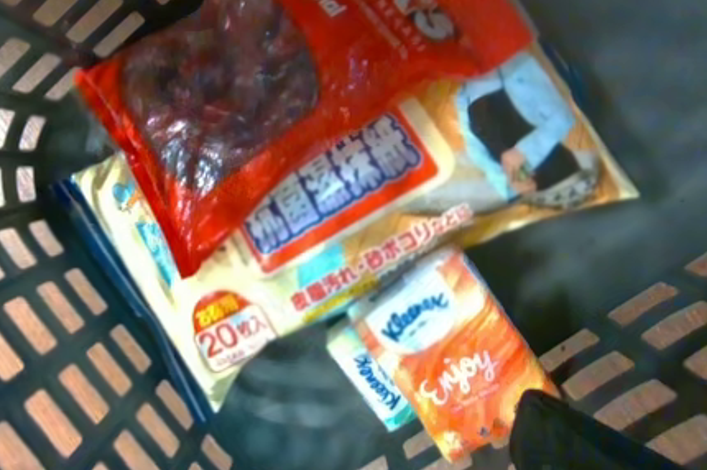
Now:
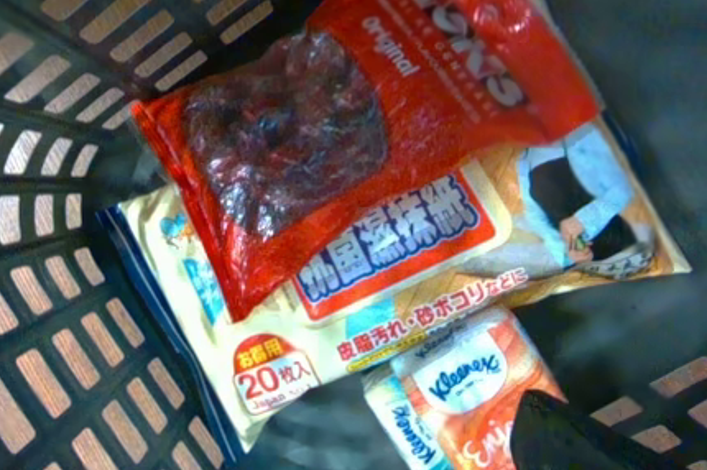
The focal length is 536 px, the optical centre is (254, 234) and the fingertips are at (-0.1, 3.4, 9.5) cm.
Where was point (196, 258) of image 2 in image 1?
[148, 221]
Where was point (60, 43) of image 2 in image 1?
out of view
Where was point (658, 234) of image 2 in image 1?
[602, 160]
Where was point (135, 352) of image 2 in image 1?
[96, 319]
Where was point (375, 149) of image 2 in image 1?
[306, 92]
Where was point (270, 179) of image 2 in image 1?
[206, 132]
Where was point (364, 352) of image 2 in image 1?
[317, 301]
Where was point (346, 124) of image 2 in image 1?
[277, 70]
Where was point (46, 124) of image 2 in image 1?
out of view
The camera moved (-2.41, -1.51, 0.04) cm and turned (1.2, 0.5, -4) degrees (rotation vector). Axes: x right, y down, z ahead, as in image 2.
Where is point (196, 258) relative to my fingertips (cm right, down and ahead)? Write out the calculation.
Same point in image 1: (148, 221)
Lens distortion: small
Corrected for the turn = (148, 221) rotated by (-1.2, -0.5, 4) degrees = (144, 225)
Disparity in x = 144 - 196 = -52 px
Pixels from centre = 144 - 254 = -110 px
Depth = (focal length * move right - pixels from centre * move ahead) / disparity = (536 * (-2.41) - (-110) * 0.04) / (-52) = (-1291.76 - (-4.4)) / (-52) = -1287.36 / (-52) = 24.8 cm
Right of the camera = (x - centre x) * depth / focal length = (196 - 254) * 24.8 / 536 = -2.7 cm
Down from the camera = (y - centre y) * depth / focal length = (258 - 234) * 24.8 / 536 = 1.1 cm
From the fingertips = (right, down, depth) - fingertips = (-2.7, 1.1, 24.8) - (-0.1, 3.4, 9.5) = (-2.6, -2.3, 15.3) cm
Between the fingers? no
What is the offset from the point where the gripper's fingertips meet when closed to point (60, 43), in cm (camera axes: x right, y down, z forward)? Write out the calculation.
Same point in image 1: out of view, so can't triangulate
Depth ≈ 16.9 cm
Right of the camera = (x - centre x) * depth / focal length = (60 - 254) * 16.9 / 536 = -6.1 cm
Down from the camera = (y - centre y) * depth / focal length = (43 - 234) * 16.9 / 536 = -6.0 cm
From the fingertips = (right, down, depth) - fingertips = (-6.1, -6.0, 16.9) - (-0.1, 3.4, 9.5) = (-6.0, -9.4, 7.4) cm
Between the fingers? no
